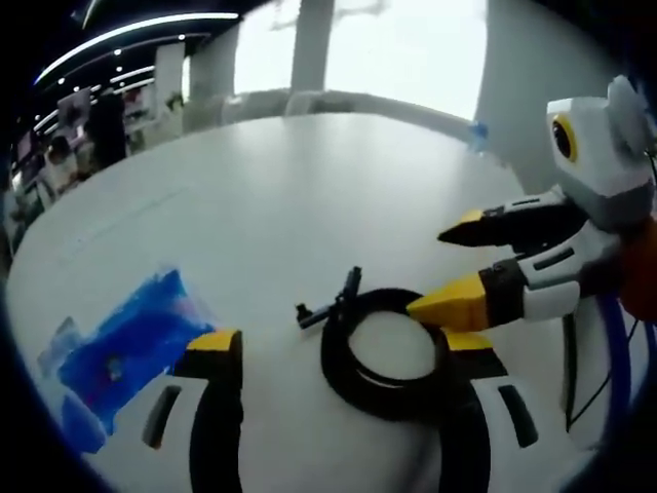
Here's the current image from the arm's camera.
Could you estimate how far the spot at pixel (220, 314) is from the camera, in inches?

approx. 5.7 in

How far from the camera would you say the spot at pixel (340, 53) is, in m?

approx. 1.838 m

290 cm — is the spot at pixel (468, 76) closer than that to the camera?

yes

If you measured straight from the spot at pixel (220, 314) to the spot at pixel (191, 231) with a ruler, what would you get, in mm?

approx. 127 mm

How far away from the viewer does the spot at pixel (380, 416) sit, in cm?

approx. 9.9 cm

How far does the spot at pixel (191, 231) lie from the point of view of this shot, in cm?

approx. 21.4 cm

